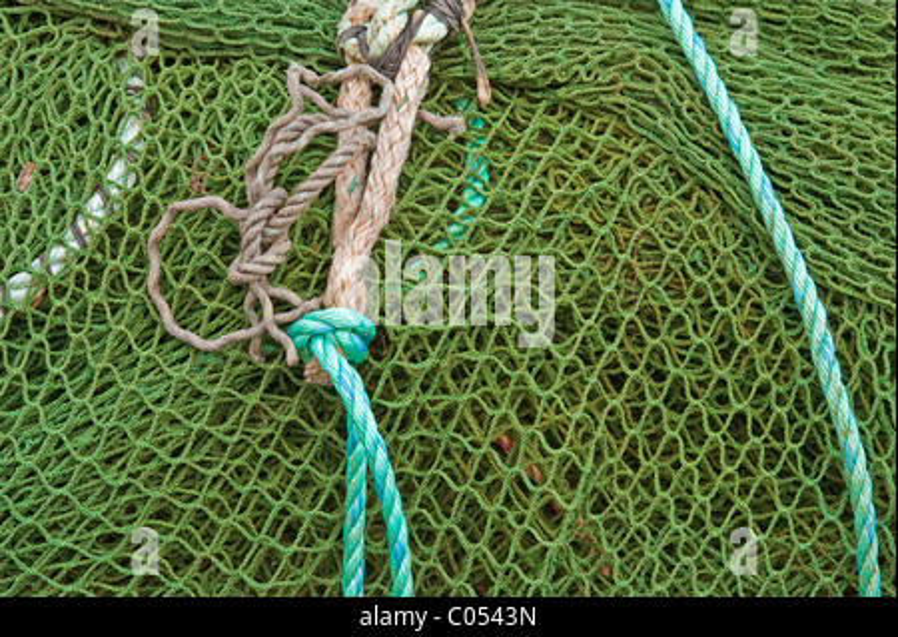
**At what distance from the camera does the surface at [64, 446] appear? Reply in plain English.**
From the lens, the surface at [64, 446] is about 1.24m away.

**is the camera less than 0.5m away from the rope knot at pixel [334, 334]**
no

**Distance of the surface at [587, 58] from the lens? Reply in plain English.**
The surface at [587, 58] appears at a camera distance of 1.33m.

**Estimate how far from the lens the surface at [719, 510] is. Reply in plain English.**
Along the camera's viewing axis, the surface at [719, 510] is 1.29m out.

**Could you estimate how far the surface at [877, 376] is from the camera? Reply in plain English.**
The estimated depth of the surface at [877, 376] from the camera is 1.29m.

